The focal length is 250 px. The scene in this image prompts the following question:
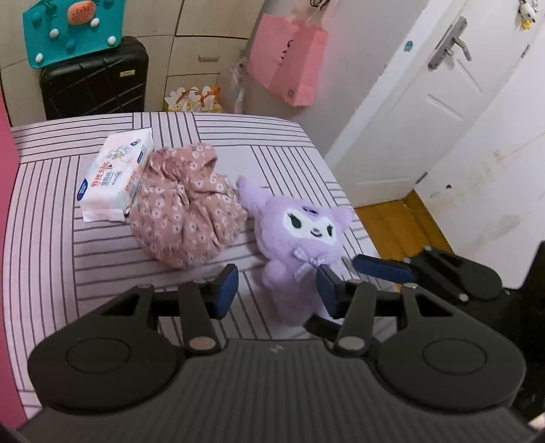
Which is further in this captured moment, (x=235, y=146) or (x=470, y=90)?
(x=470, y=90)

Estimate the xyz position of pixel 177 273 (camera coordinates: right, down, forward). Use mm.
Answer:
(-69, 44, 167)

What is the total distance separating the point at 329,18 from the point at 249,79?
456 millimetres

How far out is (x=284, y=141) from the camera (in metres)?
0.309

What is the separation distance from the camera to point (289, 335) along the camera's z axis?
171mm

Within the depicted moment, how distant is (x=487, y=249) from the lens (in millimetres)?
1109

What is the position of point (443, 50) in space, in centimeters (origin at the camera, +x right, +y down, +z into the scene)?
(50.3, -47.8, 51.8)

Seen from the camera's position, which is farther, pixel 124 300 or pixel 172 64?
pixel 172 64

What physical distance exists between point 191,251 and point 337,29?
0.770m

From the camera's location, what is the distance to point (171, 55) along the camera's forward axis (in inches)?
32.17

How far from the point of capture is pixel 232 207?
0.185 metres

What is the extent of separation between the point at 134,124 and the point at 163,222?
0.489 ft

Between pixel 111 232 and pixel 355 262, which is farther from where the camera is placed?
pixel 355 262

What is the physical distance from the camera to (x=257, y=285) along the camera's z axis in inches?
7.32

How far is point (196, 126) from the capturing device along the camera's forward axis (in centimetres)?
26.4

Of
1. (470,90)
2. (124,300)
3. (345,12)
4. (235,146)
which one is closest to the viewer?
(124,300)

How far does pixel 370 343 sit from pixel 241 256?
147 millimetres

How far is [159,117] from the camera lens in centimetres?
25.0

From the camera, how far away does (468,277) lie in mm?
155

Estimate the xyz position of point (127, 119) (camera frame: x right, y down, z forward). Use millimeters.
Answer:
(-161, -99, 230)

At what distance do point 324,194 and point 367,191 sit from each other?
101.6cm

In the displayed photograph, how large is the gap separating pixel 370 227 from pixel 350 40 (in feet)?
3.171

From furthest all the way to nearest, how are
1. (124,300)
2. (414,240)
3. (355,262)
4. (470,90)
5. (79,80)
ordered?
1. (414,240)
2. (470,90)
3. (79,80)
4. (355,262)
5. (124,300)
